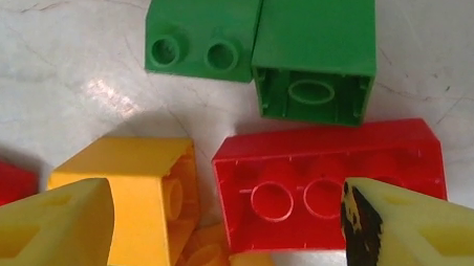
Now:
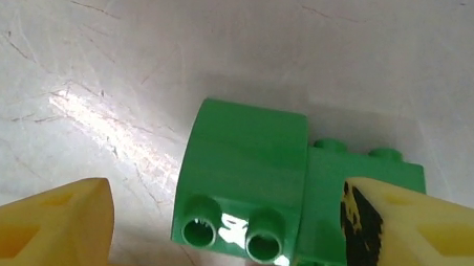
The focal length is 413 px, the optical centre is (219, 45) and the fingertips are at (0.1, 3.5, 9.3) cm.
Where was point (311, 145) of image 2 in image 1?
out of view
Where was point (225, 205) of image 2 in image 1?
[187, 28]
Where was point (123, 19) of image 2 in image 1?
out of view
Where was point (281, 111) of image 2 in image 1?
out of view
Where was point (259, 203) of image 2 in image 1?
[217, 22]
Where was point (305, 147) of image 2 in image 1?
out of view
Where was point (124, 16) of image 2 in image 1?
out of view
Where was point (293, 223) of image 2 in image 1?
[248, 36]
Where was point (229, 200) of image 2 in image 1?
[189, 23]
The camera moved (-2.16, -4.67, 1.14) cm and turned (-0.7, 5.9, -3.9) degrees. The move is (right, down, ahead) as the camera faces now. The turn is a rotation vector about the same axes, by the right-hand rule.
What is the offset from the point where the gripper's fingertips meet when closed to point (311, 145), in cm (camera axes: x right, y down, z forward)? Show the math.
Same point in image 1: out of view, so can't triangulate
Depth by eye ≈ 12.6 cm
Right of the camera = (x - centre x) × depth / focal length = (311 - 219) × 12.6 / 413 = 2.8 cm
Down from the camera = (y - centre y) × depth / focal length = (145 - 45) × 12.6 / 413 = 3.1 cm
From the fingertips = (right, down, depth) - fingertips = (2.8, 3.1, 12.6) - (0.1, 3.5, 9.3) = (2.7, -0.4, 3.3) cm
Between the fingers? no
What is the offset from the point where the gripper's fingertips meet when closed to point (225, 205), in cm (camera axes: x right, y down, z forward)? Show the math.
Same point in image 1: (187, 28)
Lens distortion: small
With the camera's turn undone = (187, 28) rotated by (0.7, -5.9, 3.9) degrees = (145, 19)
Disparity in y = 19 - 205 = -186 px
Pixels from centre = 19 - 45 = -26 px
Depth = (focal length × move down - pixels from centre × move ahead) / disparity = (413 × (-4.67) - (-26) × 1.14) / (-186) = (-1928.71 - (-29.64)) / (-186) = -1899.07 / (-186) = 10.2 cm
Right of the camera = (x - centre x) × depth / focal length = (225 - 219) × 10.2 / 413 = 0.1 cm
Down from the camera = (y - centre y) × depth / focal length = (205 - 45) × 10.2 / 413 = 4.0 cm
From the fingertips = (right, down, depth) - fingertips = (0.1, 4.0, 10.2) - (0.1, 3.5, 9.3) = (0.0, 0.5, 0.9) cm
Between the fingers? maybe
